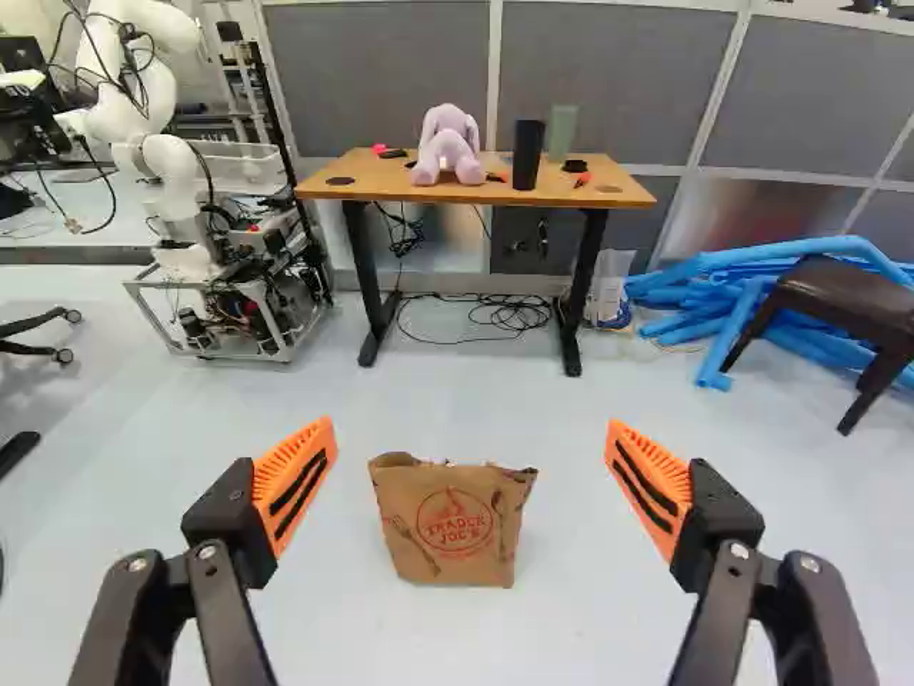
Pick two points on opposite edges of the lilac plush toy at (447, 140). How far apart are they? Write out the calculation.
Real size ≈ 20.1 cm
Endpoints: (446, 103), (448, 169)
Size in the image = √((448 - 446)² + (169 - 103)²) = 66 px
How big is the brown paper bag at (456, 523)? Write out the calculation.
Real size ≈ 31.0 cm
Endpoints: (381, 514), (519, 531)
Size in the image = √((519 - 381)² + (531 - 514)²) = 139 px
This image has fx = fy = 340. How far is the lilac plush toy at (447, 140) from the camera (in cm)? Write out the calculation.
Depth = focal length · real size / size in the image = 340 · 20.1 / 66 = 103.5 cm
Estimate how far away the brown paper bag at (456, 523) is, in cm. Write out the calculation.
Depth = focal length · real size / size in the image = 340 · 31.0 / 139 = 75.8 cm
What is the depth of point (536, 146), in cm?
96.0
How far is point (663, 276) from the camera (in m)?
1.58
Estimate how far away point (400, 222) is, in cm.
145.0
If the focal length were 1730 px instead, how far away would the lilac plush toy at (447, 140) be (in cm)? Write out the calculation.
Depth = focal length · real size / size in the image = 1730 · 20.1 / 66 = 526.9 cm
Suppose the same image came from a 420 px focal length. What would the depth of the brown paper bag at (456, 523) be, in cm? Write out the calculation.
Depth = focal length · real size / size in the image = 420 · 31.0 / 139 = 93.7 cm
